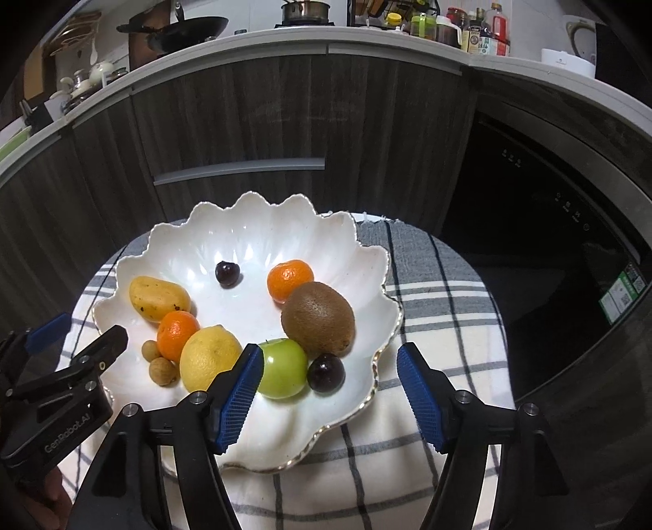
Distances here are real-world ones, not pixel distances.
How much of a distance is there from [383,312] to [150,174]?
2.865ft

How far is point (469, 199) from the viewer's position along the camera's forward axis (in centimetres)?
59.9

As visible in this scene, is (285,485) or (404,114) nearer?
(285,485)

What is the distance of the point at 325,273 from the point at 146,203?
851 mm

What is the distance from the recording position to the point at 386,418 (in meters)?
0.18

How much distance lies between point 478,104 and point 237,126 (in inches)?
25.81

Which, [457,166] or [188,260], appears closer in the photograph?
[188,260]

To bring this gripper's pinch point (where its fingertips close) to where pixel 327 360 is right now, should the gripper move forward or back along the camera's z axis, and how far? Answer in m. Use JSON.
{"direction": "forward", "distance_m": 0.044}

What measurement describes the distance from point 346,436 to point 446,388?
0.440ft

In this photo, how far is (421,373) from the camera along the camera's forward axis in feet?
0.28

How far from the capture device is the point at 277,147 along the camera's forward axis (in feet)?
2.04

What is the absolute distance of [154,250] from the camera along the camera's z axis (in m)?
0.24

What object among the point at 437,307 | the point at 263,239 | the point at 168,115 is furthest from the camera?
the point at 168,115

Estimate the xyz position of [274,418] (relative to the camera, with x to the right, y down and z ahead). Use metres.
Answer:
(-0.044, 0.108, 0.173)

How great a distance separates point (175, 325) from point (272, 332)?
9.3 cm

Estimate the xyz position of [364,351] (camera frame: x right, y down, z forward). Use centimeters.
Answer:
(2.6, 5.3, 18.2)

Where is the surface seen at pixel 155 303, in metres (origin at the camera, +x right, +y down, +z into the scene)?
(-0.168, 0.022, 0.199)

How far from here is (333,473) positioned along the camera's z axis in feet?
0.50

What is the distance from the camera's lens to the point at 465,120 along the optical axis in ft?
1.70

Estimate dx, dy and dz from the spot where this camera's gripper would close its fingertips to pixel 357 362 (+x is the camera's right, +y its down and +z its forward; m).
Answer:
(0.020, 0.024, 0.051)

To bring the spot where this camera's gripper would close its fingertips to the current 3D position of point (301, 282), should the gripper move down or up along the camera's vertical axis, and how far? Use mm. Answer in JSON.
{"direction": "up", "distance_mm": 35}

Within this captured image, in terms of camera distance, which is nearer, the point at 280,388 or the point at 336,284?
the point at 280,388

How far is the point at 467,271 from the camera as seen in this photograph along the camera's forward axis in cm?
29.7

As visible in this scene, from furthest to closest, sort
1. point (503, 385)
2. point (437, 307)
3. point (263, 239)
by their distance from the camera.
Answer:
point (263, 239), point (437, 307), point (503, 385)

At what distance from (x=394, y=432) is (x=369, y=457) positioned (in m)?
0.03

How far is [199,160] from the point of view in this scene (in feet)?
2.05

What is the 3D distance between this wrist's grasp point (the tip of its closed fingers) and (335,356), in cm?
5.2
